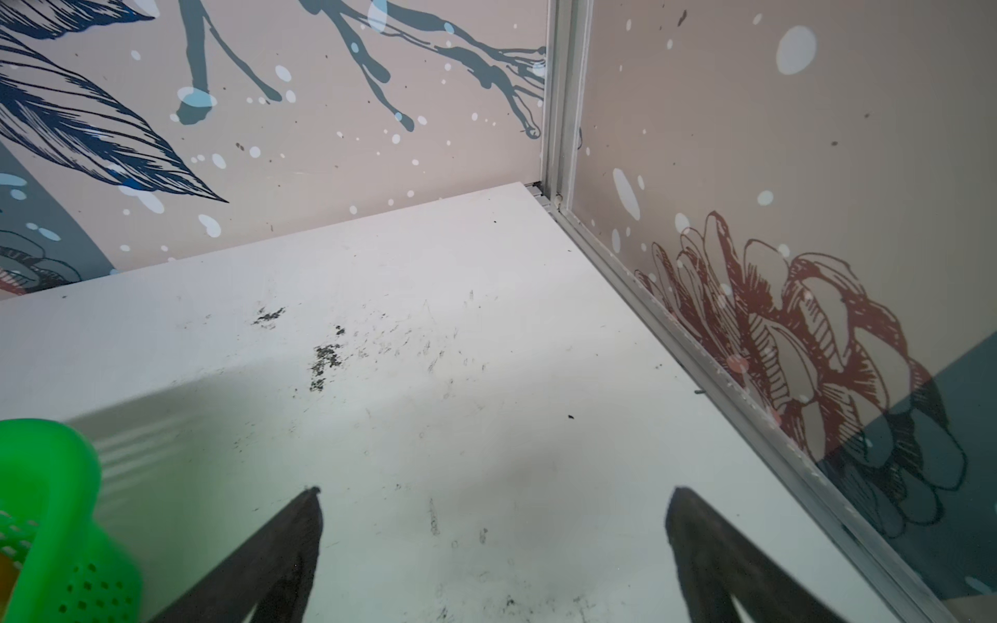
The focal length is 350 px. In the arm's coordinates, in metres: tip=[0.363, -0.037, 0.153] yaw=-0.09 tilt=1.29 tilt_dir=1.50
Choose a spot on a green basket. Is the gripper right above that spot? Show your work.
Green basket: at (81, 578)
Where the gripper would land: (510, 610)
Gap right in the picture ≈ -0.190 m
Gap up in the picture ≈ 0.000 m
Picture right, in the arm's axes = (cos(yaw), sin(yaw)) = (cos(-0.09), sin(-0.09)) = (0.996, -0.090)
Picture up, in the arm's axes = (-sin(yaw), cos(yaw)) = (0.090, 0.996)
Move = gap right · picture right + gap up · picture up = -0.190 · (0.996, -0.090) + 0.000 · (0.090, 0.996) = (-0.189, 0.017) m
New position = tip + move = (0.363, -0.037) + (-0.189, 0.017) = (0.174, -0.020) m
Distance to move = √((-0.189)² + 0.017²) = 0.190 m
Lined up (within 0.02 m)? 0.190 ≥ 0.02, so no
